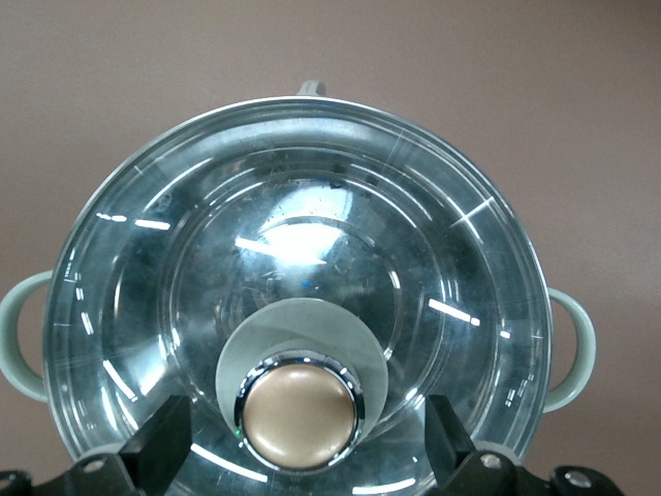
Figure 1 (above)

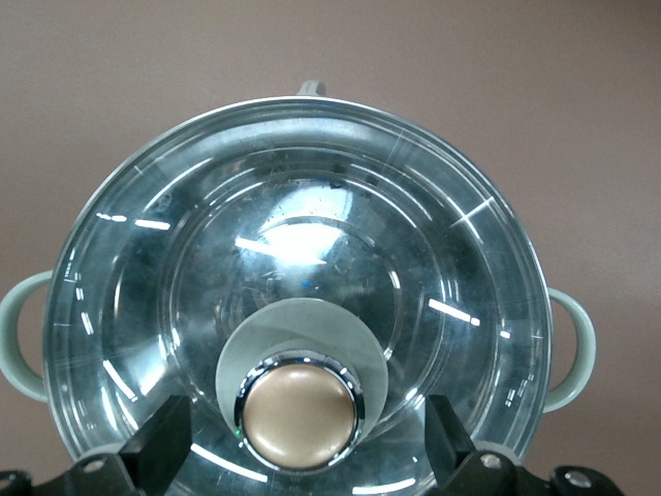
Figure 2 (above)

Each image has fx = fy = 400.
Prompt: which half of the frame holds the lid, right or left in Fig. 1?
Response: Left.

